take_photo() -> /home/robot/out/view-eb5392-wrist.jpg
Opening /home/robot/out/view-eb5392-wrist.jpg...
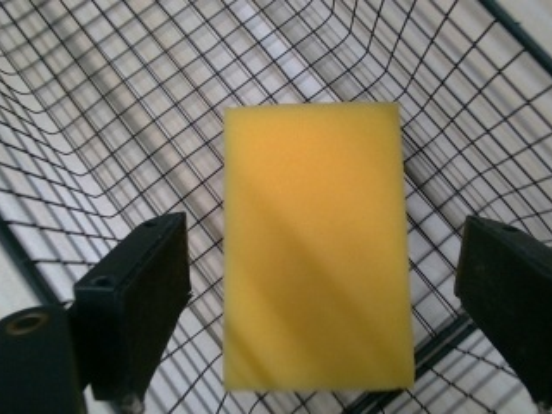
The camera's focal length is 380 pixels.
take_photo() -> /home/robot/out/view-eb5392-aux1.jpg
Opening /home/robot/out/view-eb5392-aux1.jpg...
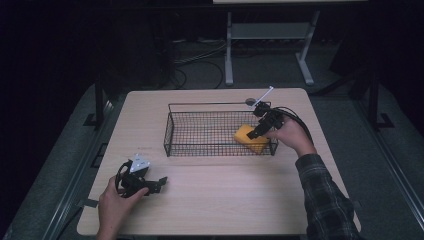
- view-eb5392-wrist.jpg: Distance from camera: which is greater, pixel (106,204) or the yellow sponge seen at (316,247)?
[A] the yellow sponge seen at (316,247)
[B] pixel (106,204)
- [B]
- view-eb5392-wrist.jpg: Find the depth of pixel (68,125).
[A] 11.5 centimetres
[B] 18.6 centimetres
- [B]
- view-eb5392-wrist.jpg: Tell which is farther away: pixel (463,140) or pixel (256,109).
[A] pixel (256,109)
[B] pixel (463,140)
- [B]
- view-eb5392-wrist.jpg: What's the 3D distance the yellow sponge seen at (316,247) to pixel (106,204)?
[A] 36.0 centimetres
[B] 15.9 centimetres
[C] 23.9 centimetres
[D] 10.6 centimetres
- [D]
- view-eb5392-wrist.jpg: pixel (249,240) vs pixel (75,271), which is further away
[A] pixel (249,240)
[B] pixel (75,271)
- [B]
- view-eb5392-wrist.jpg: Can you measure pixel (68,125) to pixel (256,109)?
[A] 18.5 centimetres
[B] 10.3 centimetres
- [B]
